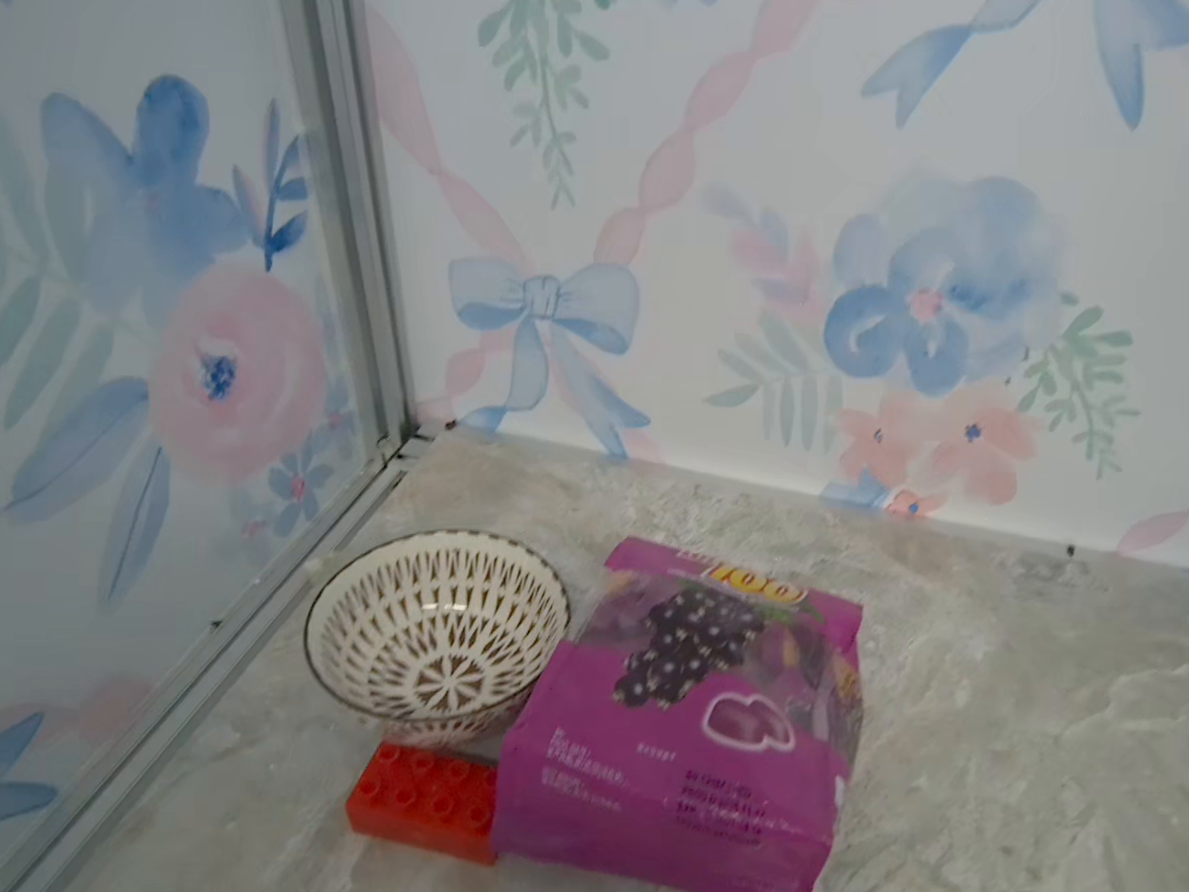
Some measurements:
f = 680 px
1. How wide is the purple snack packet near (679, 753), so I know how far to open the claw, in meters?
About 0.133 m, judging by the image.
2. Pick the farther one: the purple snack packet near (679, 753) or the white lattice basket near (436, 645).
The white lattice basket, it's more distant.
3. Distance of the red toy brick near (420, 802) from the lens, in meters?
0.285 m from the camera.
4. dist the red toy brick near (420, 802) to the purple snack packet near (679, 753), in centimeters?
I get 11.5 cm.
